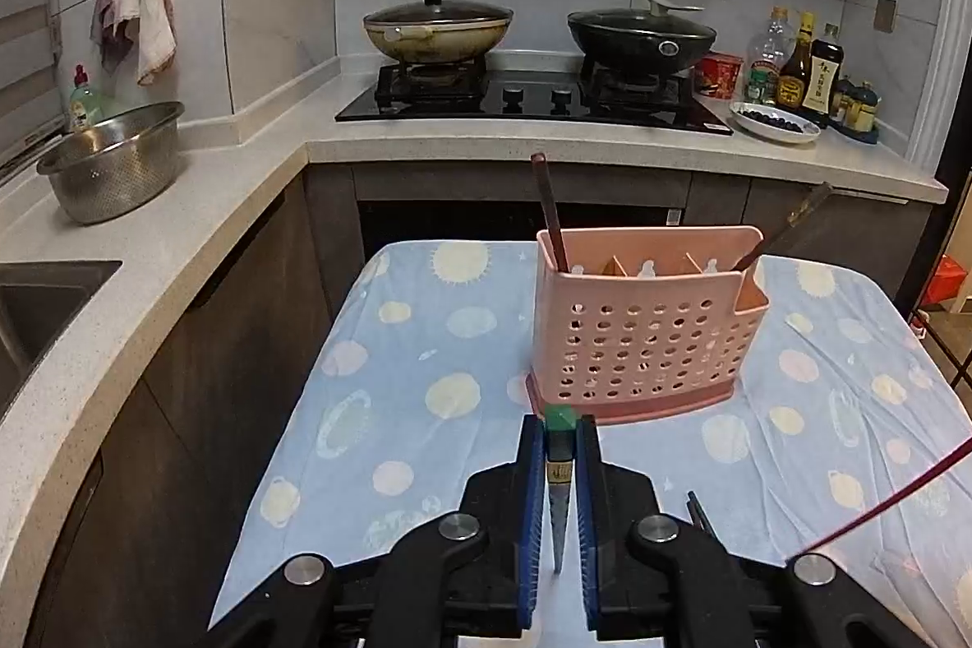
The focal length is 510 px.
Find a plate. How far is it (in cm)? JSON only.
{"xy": [765, 121], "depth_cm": 96.2}
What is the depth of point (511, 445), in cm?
37.8
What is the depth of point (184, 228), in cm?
50.0
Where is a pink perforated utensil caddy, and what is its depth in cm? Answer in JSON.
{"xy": [624, 347], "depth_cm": 35.8}
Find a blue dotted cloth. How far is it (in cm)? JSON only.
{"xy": [838, 410], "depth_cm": 42.7}
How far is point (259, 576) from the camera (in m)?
0.26
